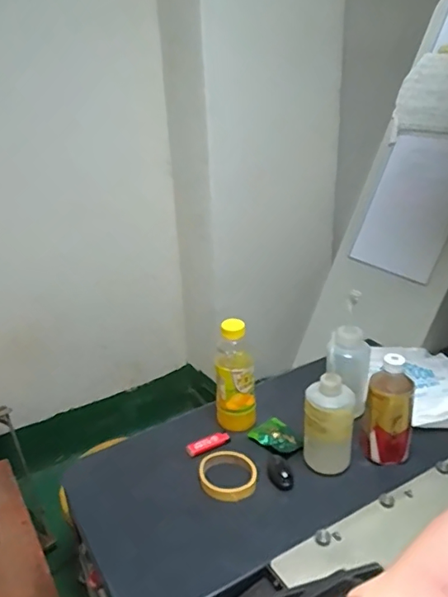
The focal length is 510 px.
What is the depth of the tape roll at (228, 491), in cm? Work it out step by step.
Endpoints: (198, 476), (257, 476)
Physical size ≈ 9.8 cm
Apparent size = 257 - 198 = 59 px
Depth = focal length * physical size / apparent size = 510 * 9.8 / 59 = 84.7 cm
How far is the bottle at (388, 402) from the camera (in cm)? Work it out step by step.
Endpoints: (392, 352), (384, 465)
Physical size ≈ 17.8 cm
Apparent size = sqrt((392 - 384)^2 + (465 - 352)^2) = 113 px
Depth = focal length * physical size / apparent size = 510 * 17.8 / 113 = 80.3 cm
